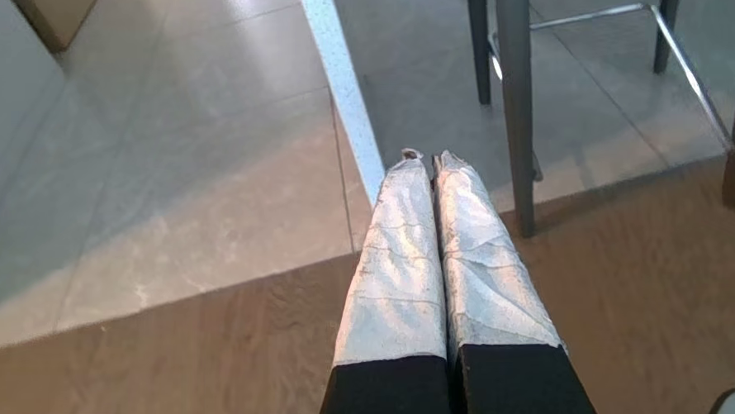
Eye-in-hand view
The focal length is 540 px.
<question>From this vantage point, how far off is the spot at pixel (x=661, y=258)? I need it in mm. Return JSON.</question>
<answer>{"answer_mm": 854}</answer>
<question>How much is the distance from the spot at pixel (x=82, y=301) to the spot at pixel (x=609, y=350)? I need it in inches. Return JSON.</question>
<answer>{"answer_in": 39.1}</answer>
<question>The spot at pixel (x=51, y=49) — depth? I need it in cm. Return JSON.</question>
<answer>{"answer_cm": 208.9}</answer>
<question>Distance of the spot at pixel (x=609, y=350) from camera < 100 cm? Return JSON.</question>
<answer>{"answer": true}</answer>
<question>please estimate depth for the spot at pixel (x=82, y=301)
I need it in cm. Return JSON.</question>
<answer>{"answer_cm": 110.2}</answer>
